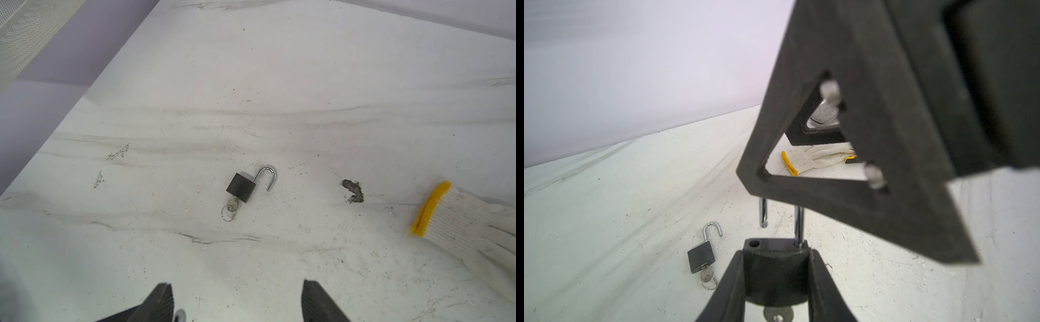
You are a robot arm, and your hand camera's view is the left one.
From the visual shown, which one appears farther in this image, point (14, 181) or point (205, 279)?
point (14, 181)

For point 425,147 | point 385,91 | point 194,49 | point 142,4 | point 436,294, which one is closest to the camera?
point 436,294

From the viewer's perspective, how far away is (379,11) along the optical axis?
1.280 feet

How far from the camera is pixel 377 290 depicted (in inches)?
10.24

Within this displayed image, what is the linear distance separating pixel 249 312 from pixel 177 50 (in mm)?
435

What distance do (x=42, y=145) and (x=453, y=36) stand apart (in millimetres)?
758

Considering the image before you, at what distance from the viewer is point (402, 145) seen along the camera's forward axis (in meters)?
0.31

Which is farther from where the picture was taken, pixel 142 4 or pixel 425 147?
pixel 142 4

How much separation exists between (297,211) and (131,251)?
9.53 inches

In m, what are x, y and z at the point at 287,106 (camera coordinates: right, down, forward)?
(0.043, -0.079, 0.356)

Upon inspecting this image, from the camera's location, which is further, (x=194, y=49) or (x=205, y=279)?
(x=194, y=49)

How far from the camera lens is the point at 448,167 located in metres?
0.29

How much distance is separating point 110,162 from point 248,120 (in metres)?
0.25

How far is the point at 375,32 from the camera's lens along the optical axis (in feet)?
1.24

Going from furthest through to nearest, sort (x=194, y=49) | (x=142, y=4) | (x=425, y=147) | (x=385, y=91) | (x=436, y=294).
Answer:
(x=142, y=4) > (x=194, y=49) > (x=385, y=91) > (x=425, y=147) > (x=436, y=294)

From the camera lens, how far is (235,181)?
0.32 m

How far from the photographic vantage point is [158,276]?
0.970 ft

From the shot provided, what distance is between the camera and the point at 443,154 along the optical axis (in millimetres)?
300

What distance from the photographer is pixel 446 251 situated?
26.4cm

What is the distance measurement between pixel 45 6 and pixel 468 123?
551 millimetres

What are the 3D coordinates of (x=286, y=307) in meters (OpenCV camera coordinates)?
(0.032, 0.157, 0.265)

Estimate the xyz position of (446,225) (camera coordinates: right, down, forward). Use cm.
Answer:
(19.9, 6.5, 26.5)

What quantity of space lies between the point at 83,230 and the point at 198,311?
0.737 ft
